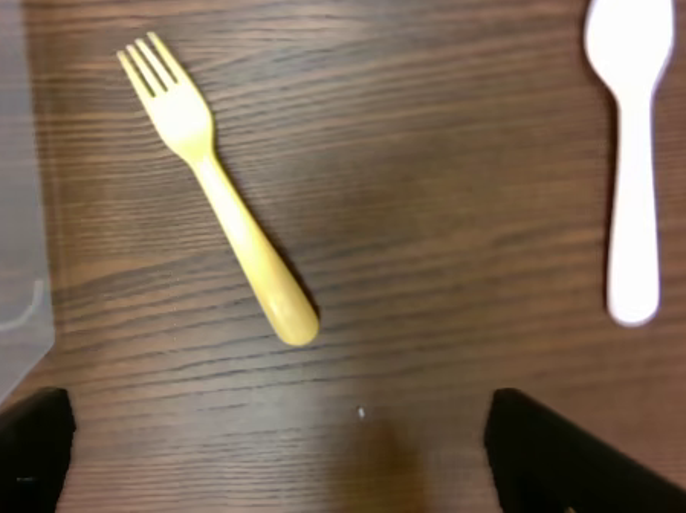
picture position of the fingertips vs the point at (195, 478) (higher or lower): higher
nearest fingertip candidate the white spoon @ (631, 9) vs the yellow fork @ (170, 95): yellow fork
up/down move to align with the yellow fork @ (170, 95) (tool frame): 3.6 cm up
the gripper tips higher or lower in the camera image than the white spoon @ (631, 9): lower
